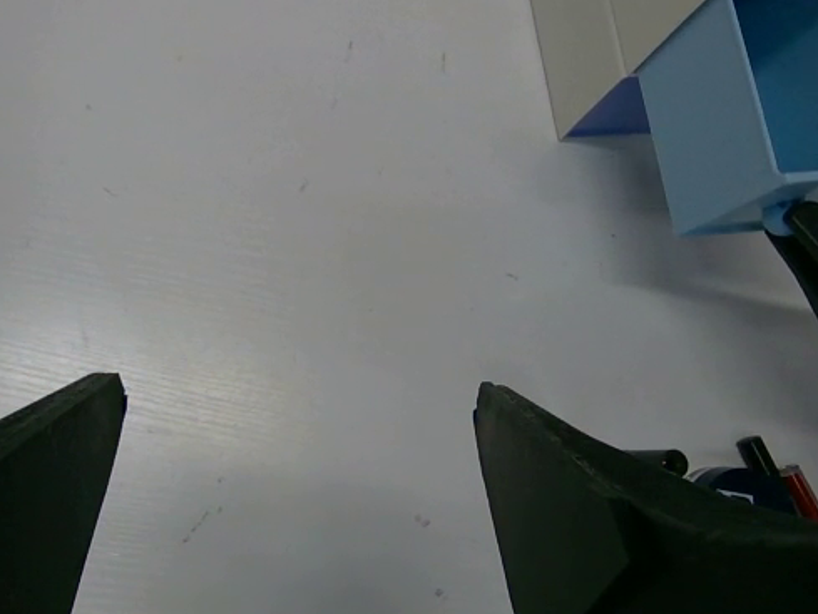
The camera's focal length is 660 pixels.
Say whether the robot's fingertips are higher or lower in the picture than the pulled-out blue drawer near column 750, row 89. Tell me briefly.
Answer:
In the picture, the robot's fingertips appear lower than the pulled-out blue drawer near column 750, row 89.
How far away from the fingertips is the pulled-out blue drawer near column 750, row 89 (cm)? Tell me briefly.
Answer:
Straight-line range from the fingertips to the pulled-out blue drawer near column 750, row 89: 26.9 centimeters.
